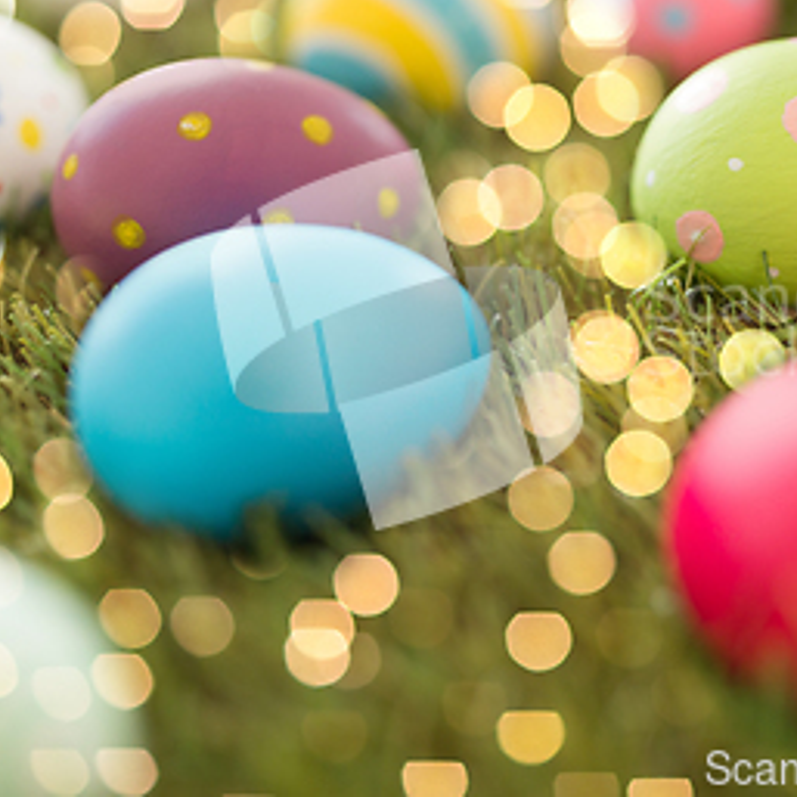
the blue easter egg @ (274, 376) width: 4cm
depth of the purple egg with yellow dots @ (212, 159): 26cm
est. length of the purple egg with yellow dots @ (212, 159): 5cm
